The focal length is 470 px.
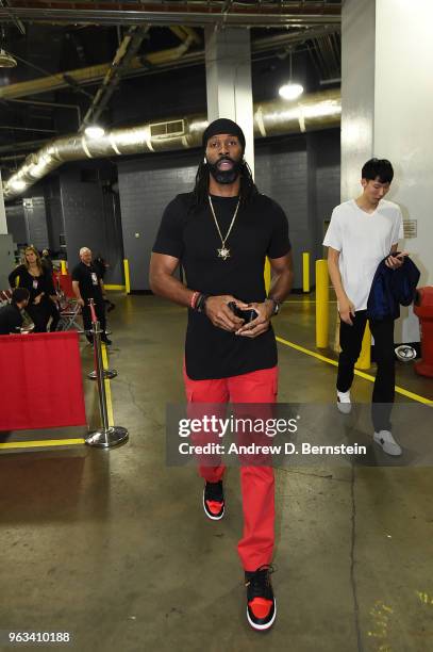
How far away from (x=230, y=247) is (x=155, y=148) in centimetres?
1119

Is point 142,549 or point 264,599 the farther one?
point 142,549

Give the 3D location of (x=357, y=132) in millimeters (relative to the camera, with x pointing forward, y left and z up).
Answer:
(5762, -1719, 2346)

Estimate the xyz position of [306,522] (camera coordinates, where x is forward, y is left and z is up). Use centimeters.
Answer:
(272, -52, -113)

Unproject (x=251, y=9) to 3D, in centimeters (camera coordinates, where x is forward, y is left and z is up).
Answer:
(690, -51, 460)

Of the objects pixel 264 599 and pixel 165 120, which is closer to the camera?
pixel 264 599

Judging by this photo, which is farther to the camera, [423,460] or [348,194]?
[348,194]

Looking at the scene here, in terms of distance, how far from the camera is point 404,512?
2771 millimetres

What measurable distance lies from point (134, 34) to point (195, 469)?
818cm

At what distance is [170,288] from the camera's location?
2.17 meters

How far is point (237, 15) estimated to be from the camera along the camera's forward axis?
697 centimetres

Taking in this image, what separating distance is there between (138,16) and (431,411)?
6530 millimetres

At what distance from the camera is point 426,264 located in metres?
5.71

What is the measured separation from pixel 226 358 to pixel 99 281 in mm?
5820

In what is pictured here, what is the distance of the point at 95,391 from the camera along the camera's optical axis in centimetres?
549

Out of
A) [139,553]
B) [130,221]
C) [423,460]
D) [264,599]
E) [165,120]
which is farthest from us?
[130,221]

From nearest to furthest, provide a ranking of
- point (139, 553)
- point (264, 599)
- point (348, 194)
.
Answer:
point (264, 599) < point (139, 553) < point (348, 194)

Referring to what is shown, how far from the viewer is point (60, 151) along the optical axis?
14.0m

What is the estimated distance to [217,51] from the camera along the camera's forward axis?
27.8 feet

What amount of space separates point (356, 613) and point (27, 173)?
17567 millimetres

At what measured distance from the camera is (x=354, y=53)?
18.6ft

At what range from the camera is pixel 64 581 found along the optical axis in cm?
232

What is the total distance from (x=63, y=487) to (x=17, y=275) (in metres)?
4.18
